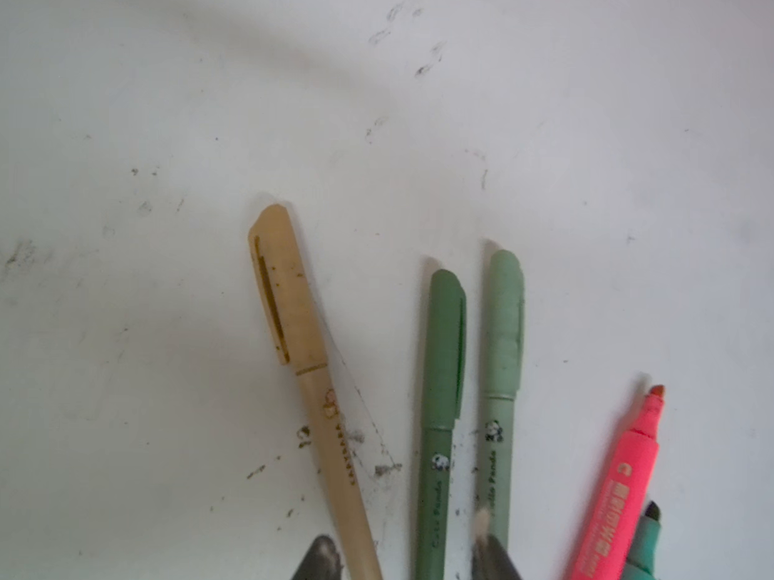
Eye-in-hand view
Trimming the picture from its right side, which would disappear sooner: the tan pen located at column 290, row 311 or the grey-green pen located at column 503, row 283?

The grey-green pen.

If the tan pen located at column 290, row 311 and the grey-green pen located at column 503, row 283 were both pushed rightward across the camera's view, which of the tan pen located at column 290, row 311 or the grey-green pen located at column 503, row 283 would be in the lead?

The grey-green pen.

